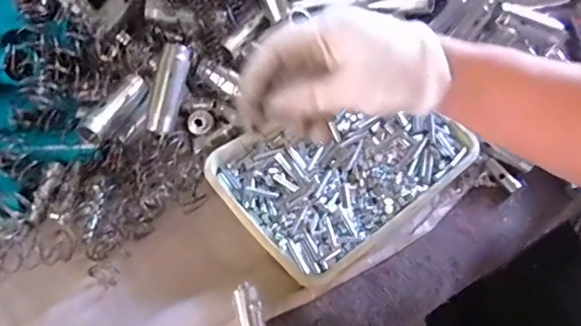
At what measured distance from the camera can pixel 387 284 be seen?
1.266ft

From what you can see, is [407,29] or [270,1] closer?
[407,29]

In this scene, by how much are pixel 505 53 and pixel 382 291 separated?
0.200m

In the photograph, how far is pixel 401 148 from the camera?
1.347 ft

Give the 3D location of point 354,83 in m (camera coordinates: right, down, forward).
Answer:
(0.037, -0.046, 0.278)

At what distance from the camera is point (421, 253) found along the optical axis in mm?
398

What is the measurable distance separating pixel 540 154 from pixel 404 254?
5.06 inches

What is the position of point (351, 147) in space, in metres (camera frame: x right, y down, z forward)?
(0.051, -0.013, 0.406)

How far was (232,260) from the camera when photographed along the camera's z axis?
380 millimetres

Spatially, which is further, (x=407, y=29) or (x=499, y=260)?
(x=499, y=260)

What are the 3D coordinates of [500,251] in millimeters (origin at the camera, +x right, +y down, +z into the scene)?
(181, 77, 415)

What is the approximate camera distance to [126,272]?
375mm

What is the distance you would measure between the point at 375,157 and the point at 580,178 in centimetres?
15.1

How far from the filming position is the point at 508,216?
1.388 feet

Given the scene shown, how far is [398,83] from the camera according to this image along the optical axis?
0.277 meters

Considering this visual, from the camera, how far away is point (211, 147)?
42.3cm

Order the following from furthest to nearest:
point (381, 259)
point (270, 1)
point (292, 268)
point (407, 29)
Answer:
point (270, 1) > point (381, 259) > point (292, 268) > point (407, 29)

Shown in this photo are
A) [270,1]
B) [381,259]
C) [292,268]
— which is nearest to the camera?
[292,268]

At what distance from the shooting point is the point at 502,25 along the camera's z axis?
0.446m

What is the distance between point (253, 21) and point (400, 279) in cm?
25.6

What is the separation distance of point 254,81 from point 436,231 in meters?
0.214

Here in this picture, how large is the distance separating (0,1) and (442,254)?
16.94 inches

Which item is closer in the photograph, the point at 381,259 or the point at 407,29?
the point at 407,29
